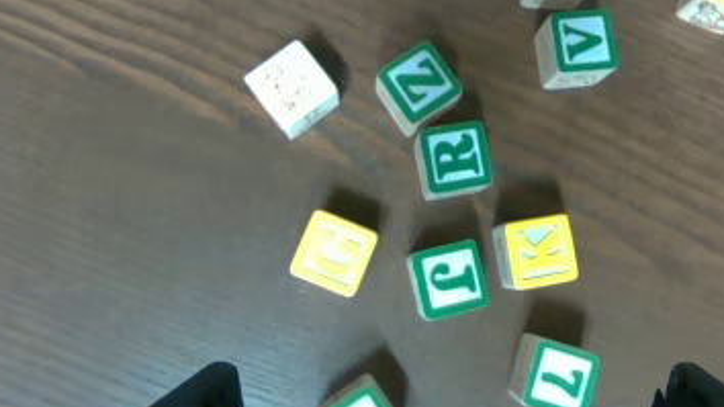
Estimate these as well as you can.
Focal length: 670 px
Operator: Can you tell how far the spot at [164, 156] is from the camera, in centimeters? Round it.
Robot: approximately 33 cm
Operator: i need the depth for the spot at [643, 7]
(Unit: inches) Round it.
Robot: approximately 13 in
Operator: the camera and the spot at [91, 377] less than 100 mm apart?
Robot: nope
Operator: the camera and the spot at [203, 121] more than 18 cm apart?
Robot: yep
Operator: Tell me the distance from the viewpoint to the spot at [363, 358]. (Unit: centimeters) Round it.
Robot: approximately 32 cm
